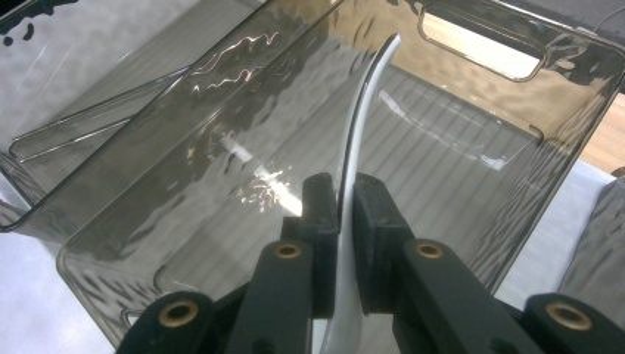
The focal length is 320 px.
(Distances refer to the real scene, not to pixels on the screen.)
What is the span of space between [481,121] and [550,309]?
21.5 centimetres

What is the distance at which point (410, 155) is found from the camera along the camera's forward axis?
0.234 metres

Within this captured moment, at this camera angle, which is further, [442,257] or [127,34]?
[127,34]

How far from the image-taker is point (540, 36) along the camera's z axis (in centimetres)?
18.6

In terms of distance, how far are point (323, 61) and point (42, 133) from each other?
0.804 feet

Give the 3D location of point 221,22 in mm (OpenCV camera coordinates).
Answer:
(-88, -151, 312)

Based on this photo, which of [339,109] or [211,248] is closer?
[211,248]

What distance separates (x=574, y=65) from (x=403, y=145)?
0.108 meters

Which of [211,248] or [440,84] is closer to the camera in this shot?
[211,248]

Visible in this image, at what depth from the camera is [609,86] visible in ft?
0.549

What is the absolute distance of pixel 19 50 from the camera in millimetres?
238

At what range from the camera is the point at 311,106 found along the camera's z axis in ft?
0.815

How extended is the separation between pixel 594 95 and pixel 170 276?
0.280 metres

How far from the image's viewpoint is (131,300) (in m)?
0.162

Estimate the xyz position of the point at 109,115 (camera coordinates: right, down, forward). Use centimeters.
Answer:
(-17.2, -5.2, 27.1)

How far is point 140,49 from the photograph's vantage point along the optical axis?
0.999 ft

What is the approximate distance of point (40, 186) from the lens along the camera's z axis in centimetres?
24.9
